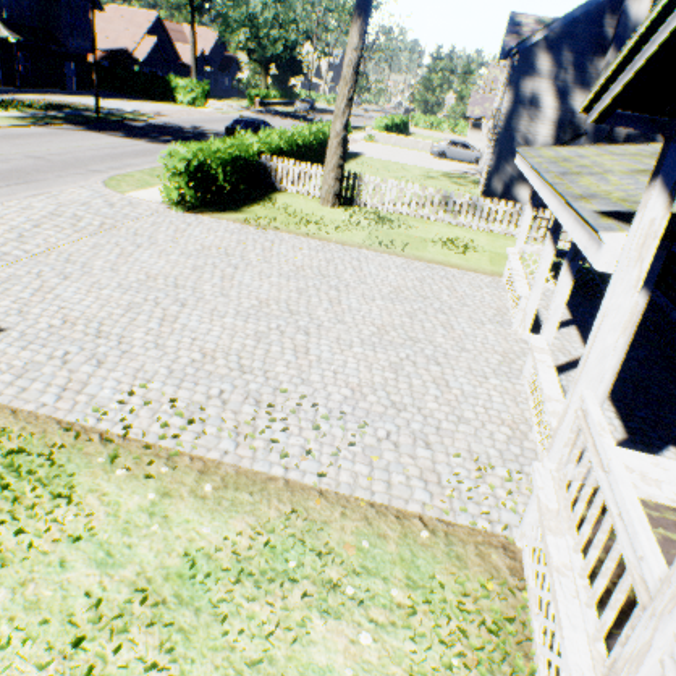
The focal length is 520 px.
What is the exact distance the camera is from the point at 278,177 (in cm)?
2049

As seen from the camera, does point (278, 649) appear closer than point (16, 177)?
Yes

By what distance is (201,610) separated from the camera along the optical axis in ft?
15.3

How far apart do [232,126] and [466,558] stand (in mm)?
28267

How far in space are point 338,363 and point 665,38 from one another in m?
6.66

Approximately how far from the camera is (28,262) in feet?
36.0

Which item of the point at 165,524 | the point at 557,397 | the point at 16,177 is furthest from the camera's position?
the point at 16,177

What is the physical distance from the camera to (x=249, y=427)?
704cm

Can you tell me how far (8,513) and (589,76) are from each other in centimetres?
2559

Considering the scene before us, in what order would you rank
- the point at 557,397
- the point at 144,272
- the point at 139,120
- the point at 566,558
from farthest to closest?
the point at 139,120 > the point at 144,272 > the point at 557,397 > the point at 566,558

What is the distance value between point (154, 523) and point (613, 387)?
8197 mm

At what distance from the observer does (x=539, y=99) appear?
22745 millimetres

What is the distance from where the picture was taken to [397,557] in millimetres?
5435

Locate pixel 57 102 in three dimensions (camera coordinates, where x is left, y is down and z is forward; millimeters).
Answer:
(19163, -16182, 36071)

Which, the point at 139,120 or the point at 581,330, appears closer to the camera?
the point at 581,330

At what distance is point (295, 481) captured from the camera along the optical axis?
20.5ft

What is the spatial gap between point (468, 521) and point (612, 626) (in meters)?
2.22

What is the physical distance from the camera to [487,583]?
5259 mm

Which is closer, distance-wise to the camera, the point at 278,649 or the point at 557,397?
the point at 278,649

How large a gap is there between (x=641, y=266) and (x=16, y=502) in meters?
6.39

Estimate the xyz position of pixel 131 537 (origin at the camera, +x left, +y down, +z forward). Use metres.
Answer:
(2.02, 1.96, 5.26)

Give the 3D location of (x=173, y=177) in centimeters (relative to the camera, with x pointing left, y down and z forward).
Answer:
(493, -489, 1580)

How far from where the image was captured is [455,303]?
12311mm
